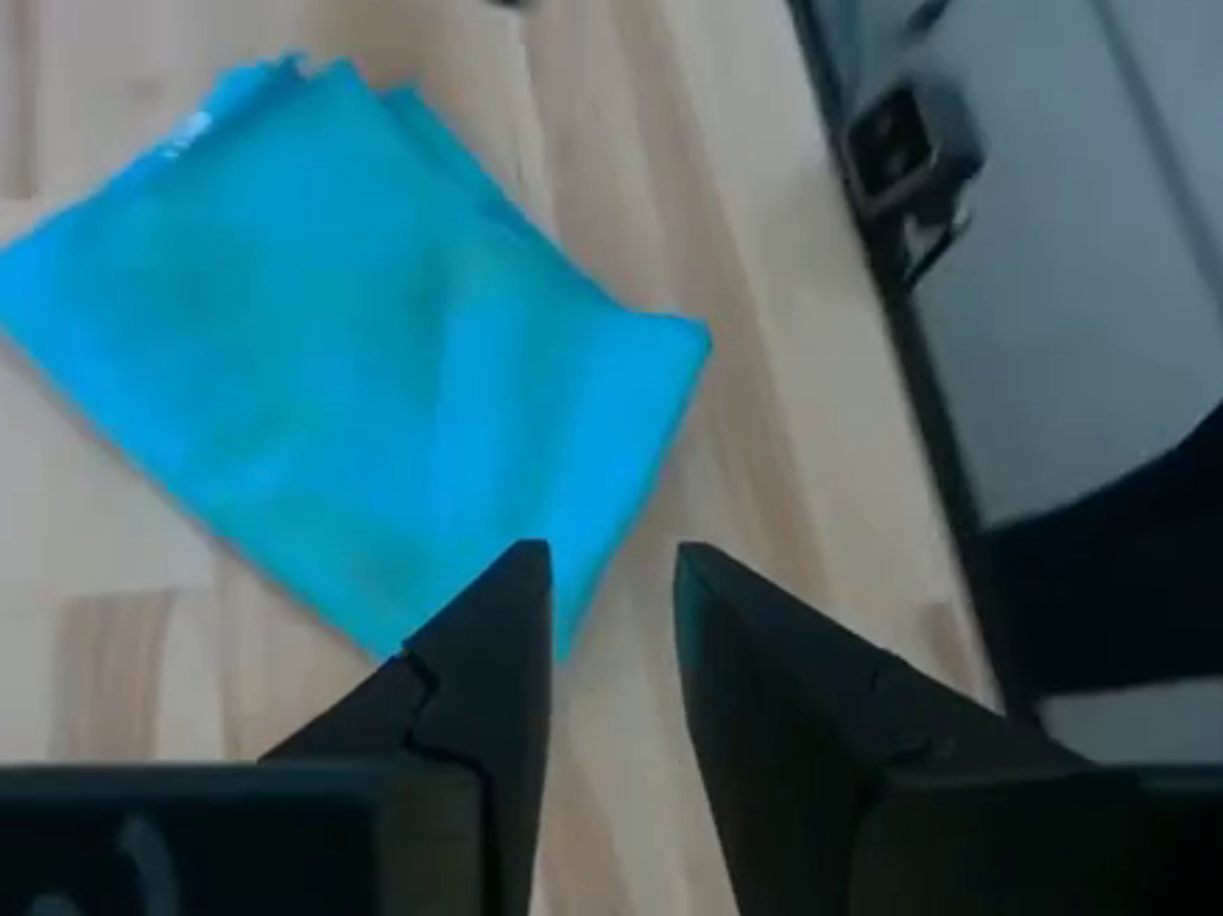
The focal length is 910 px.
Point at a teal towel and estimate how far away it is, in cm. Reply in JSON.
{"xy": [297, 311], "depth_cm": 28.0}
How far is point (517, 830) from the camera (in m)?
0.071
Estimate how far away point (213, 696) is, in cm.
25.8
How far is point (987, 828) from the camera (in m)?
0.045
